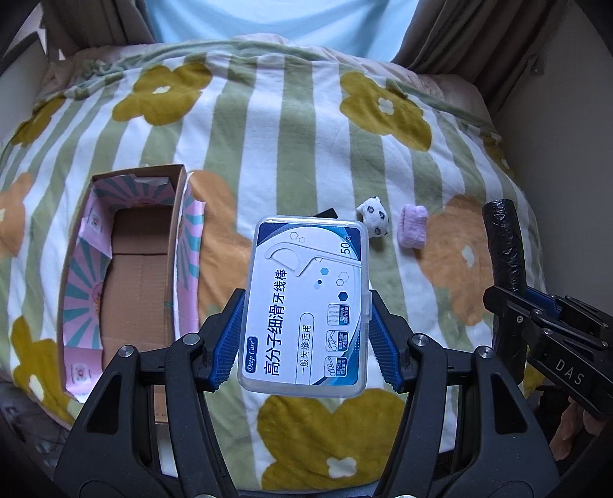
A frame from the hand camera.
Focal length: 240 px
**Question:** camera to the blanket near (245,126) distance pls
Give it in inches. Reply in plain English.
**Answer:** Seen from the camera, the blanket near (245,126) lies at a depth of 16.5 inches.

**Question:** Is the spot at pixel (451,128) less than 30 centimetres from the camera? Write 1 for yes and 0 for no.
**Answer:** 0

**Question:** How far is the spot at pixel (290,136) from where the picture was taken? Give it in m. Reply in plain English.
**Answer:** The spot at pixel (290,136) is at a depth of 0.428 metres.

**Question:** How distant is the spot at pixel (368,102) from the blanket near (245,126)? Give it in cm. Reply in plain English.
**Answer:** The actual distance between the blanket near (245,126) and the spot at pixel (368,102) is close to 30.5 centimetres.

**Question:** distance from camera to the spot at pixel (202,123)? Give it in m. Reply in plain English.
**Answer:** The estimated depth of the spot at pixel (202,123) from the camera is 0.403 metres.

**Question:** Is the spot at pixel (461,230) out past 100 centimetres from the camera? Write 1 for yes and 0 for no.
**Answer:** 0

